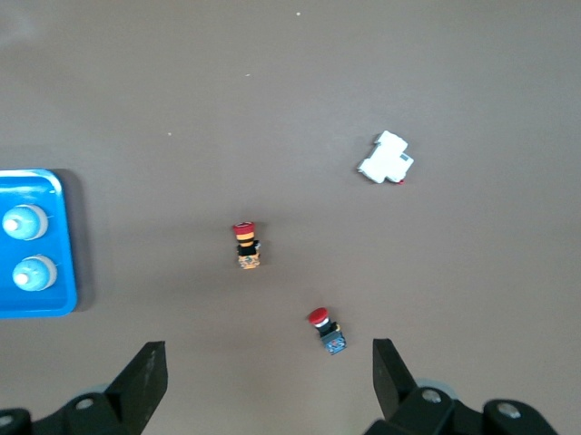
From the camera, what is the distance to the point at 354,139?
1.959ft

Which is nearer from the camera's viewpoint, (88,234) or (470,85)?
(470,85)

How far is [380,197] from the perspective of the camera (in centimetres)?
61.0

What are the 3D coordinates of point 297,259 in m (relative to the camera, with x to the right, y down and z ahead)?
(0.008, 0.073, 0.630)

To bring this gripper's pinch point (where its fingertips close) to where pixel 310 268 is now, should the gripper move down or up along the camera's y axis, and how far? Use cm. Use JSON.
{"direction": "down", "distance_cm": 3.0}

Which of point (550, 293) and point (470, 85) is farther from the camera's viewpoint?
point (550, 293)

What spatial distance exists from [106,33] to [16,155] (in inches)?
10.52

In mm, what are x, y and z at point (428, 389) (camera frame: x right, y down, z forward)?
(42, 53, 108)

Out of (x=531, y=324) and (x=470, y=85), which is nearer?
(x=470, y=85)

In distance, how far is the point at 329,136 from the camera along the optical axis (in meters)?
0.598

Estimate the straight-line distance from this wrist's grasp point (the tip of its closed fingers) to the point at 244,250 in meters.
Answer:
0.448

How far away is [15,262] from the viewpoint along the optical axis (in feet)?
2.106

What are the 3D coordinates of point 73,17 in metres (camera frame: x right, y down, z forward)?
(-0.364, -0.336, 0.580)

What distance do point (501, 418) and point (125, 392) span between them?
11.2 cm

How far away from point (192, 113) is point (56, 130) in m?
0.243

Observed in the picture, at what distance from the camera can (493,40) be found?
1.861ft

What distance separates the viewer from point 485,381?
654mm

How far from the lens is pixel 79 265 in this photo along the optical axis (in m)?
0.644

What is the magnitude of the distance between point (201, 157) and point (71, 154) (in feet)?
0.764

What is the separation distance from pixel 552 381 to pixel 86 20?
1047 mm

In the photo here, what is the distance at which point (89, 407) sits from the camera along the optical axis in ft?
0.333

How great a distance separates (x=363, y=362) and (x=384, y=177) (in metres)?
0.349

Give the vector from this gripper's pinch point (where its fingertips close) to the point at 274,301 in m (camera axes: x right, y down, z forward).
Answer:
(-0.022, 0.091, 0.479)

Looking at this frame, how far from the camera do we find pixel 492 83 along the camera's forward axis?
0.577 metres

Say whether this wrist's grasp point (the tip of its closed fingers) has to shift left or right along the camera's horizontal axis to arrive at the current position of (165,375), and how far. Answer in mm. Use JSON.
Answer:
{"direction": "left", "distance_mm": 44}
